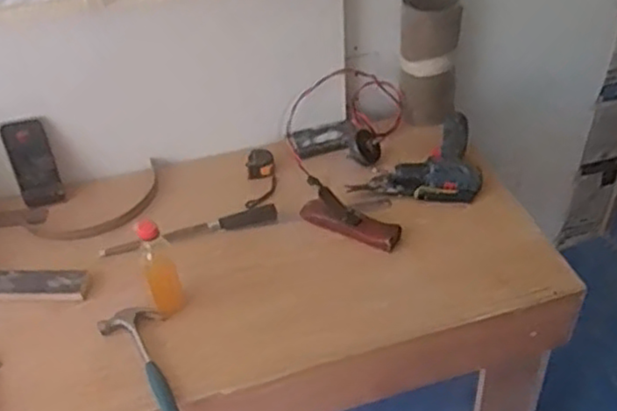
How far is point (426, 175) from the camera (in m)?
1.329
